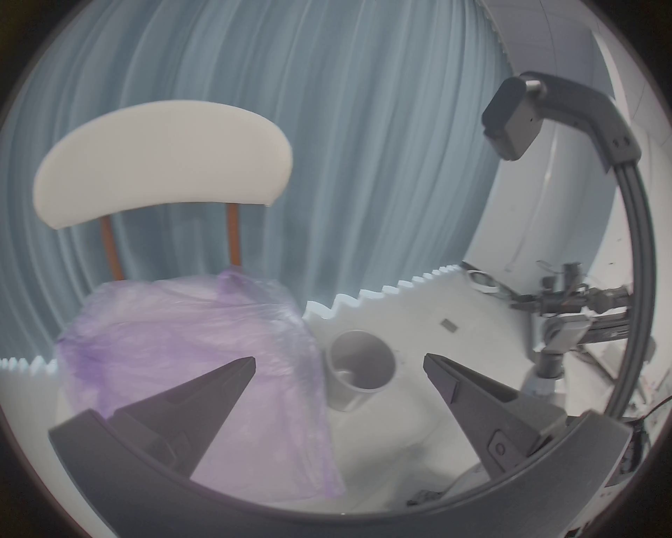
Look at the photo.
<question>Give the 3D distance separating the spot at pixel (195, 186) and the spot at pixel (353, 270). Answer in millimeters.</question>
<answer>About 910 millimeters apart.</answer>
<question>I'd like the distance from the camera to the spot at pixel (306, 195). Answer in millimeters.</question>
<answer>657 millimeters from the camera.</answer>
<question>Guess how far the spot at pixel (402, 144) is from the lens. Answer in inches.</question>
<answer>I'd estimate 27.7 inches.</answer>
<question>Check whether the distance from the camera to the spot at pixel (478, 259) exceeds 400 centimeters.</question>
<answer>No.</answer>
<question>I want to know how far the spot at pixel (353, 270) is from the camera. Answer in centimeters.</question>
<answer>The spot at pixel (353, 270) sits about 108.2 centimeters away.</answer>
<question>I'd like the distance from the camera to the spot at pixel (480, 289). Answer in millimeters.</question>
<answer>Approximately 1616 millimeters.</answer>
